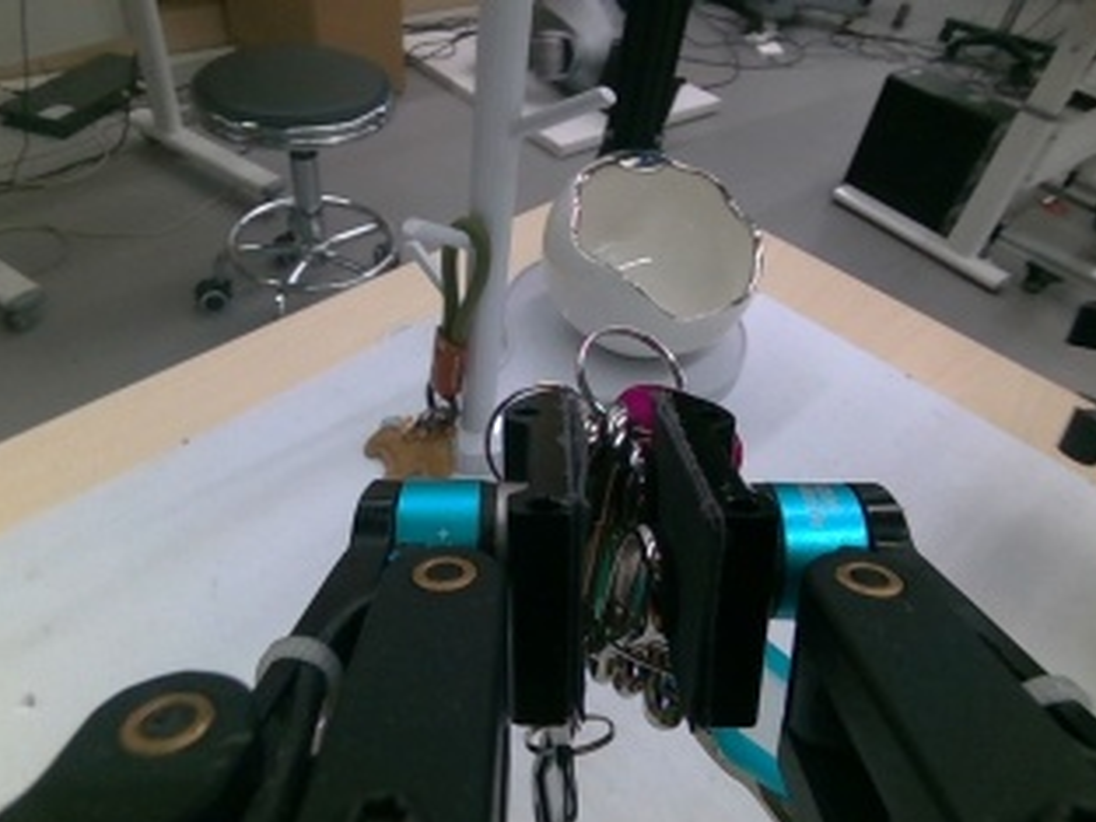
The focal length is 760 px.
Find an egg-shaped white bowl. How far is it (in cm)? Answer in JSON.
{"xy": [649, 232], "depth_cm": 50.0}
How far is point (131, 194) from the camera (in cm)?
173.3
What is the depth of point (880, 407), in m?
0.510
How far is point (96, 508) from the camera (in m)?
0.379
